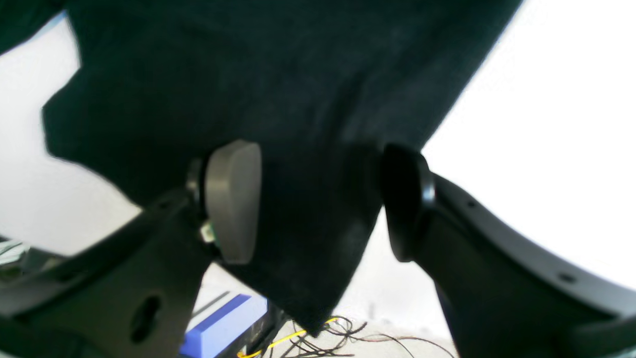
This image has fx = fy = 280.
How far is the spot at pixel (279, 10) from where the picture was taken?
5.4 in.
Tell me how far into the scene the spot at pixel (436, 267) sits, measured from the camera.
3.2 in.
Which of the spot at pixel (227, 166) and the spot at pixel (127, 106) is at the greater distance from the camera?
The spot at pixel (127, 106).
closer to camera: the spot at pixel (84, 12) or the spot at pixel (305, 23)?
The spot at pixel (305, 23).
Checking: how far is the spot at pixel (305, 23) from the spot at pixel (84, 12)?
5.7 in.
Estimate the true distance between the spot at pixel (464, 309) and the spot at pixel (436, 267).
0.5 in.
